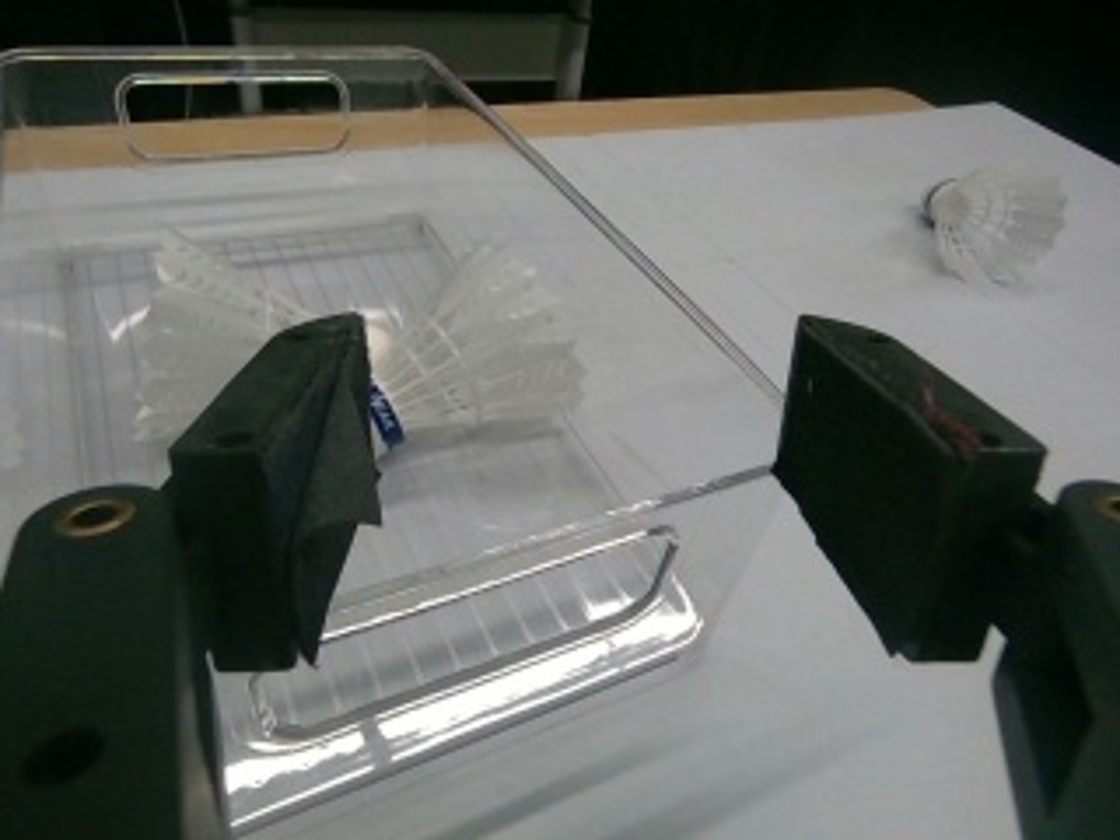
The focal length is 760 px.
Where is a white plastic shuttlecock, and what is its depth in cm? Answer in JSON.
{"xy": [992, 211], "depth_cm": 40.8}
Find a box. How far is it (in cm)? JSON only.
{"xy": [323, 162], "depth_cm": 34.2}
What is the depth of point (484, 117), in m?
0.28
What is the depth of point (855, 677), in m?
0.21
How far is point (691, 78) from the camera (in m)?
1.62
